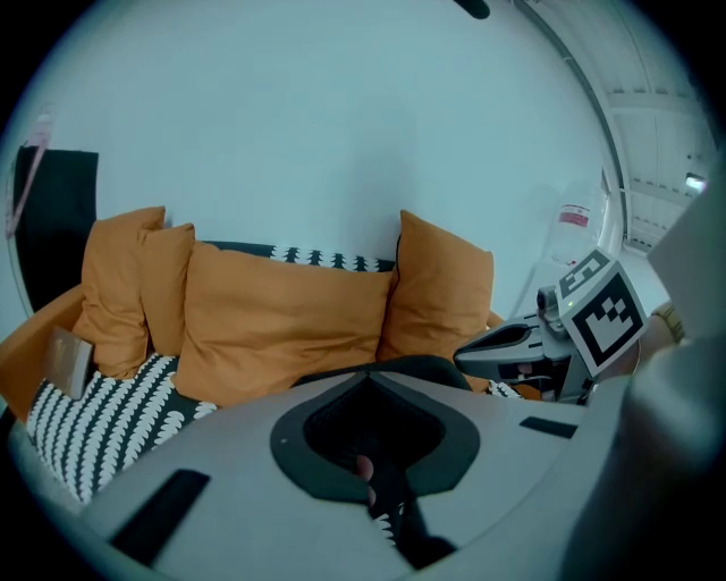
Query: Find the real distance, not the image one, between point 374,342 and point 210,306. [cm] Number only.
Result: 37.7
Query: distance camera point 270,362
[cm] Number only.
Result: 29.9
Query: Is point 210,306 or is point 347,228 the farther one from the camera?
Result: point 347,228
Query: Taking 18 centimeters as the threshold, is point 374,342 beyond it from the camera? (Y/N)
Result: Y
